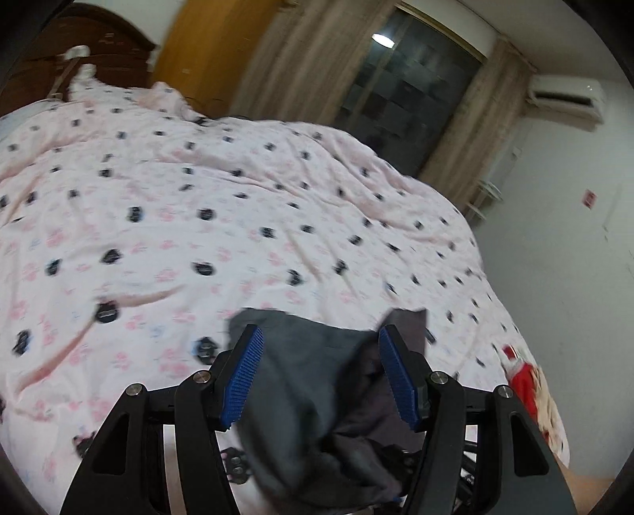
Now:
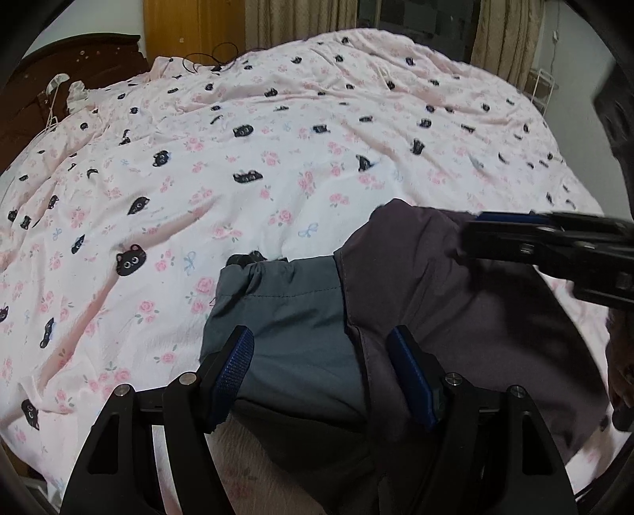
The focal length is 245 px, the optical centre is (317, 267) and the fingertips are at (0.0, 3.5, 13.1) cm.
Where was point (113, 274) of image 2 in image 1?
[91, 318]
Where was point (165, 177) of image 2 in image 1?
[138, 241]
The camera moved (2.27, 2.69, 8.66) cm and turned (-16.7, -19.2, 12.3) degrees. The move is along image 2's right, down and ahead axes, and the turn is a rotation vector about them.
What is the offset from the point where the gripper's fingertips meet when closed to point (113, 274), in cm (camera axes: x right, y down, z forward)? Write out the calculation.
In image 1: (91, 318)
Lens distortion: too large to triangulate
Depth by eye ≈ 15.2 cm
Right of the camera ≈ -17.1 cm
Down from the camera ≈ 0.6 cm
Offset = (right, down, depth) - fingertips = (-17.1, 0.6, 15.2) - (0.0, 3.5, 13.1) = (-17.1, -2.9, 2.1) cm
Between the fingers? no
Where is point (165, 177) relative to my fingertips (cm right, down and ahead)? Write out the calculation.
In image 1: (138, 241)
Lens distortion: too large to triangulate
Depth by eye ≈ 24.4 cm
Right of the camera ≈ -18.6 cm
Down from the camera ≈ -11.1 cm
Offset = (right, down, depth) - fingertips = (-18.6, -11.1, 24.4) - (0.0, 3.5, 13.1) = (-18.6, -14.6, 11.3) cm
Between the fingers? no
